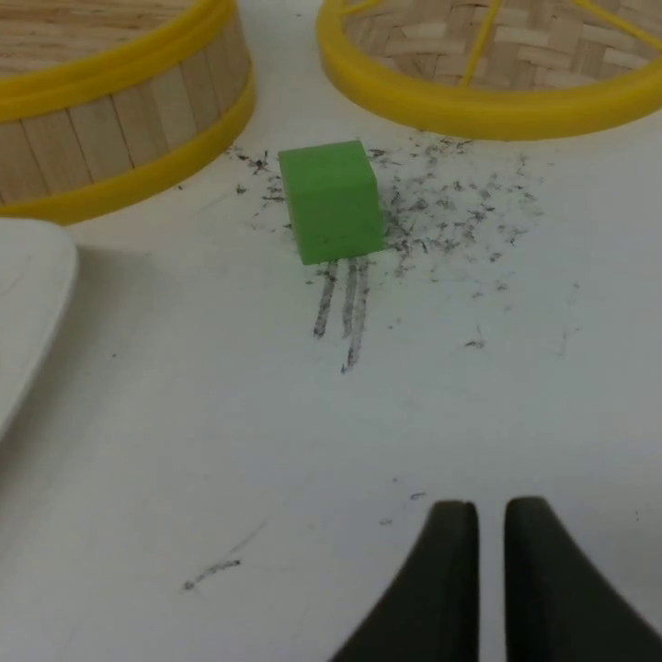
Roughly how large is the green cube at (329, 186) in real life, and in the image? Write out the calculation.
Actual size ≈ 4.5 cm
Edges: (323, 145), (342, 257)
Size in the image = sqrt((342 - 323)^2 + (257 - 145)^2) = 114 px
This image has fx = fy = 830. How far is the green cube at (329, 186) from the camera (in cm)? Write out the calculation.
Distance from the camera = focal length * actual size / size in the image = 830 * 4.5 / 114 = 32.8 cm
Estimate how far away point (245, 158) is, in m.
0.40
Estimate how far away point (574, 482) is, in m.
0.26
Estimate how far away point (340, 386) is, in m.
0.29
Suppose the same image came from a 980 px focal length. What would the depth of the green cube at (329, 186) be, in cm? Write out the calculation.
Distance from the camera = focal length * actual size / size in the image = 980 * 4.5 / 114 = 38.7 cm
